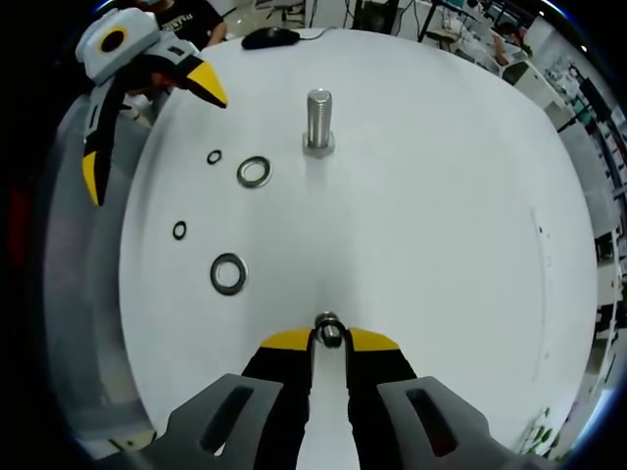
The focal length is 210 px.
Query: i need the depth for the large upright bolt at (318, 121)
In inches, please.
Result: About 6 inches
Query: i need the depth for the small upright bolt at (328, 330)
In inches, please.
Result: About 5 inches
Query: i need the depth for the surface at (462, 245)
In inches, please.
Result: About 7 inches
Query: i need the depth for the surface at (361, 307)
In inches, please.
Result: About 6 inches
